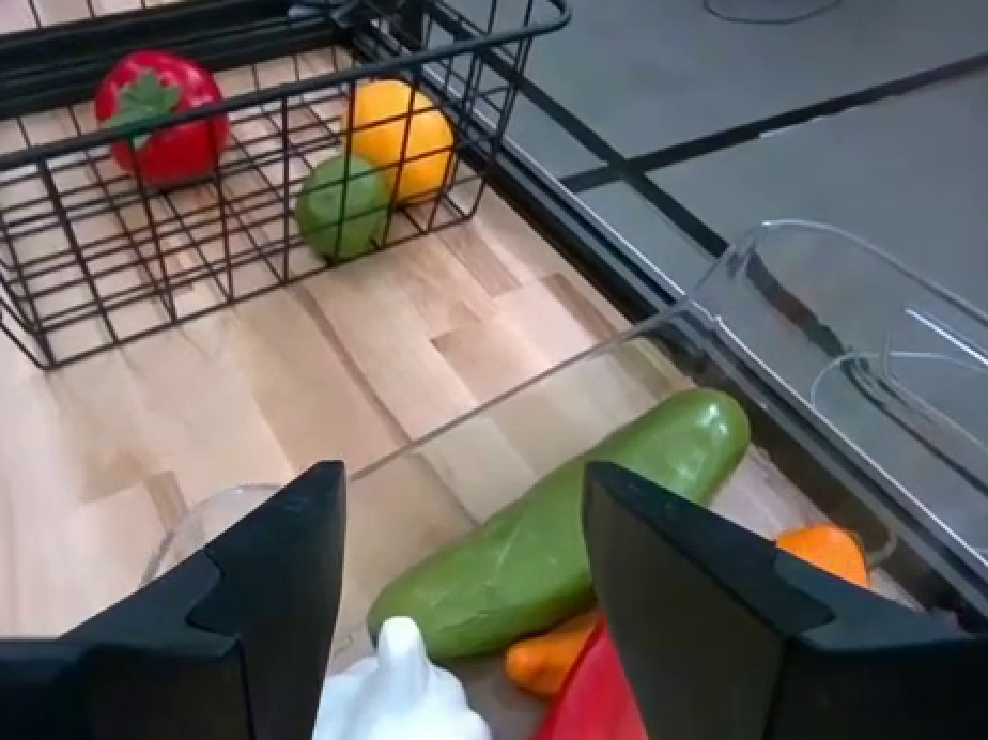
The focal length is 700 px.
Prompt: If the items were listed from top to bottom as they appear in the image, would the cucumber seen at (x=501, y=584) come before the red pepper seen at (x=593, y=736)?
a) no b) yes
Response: b) yes

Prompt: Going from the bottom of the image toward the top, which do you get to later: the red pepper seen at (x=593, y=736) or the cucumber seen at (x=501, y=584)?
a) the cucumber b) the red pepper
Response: a) the cucumber

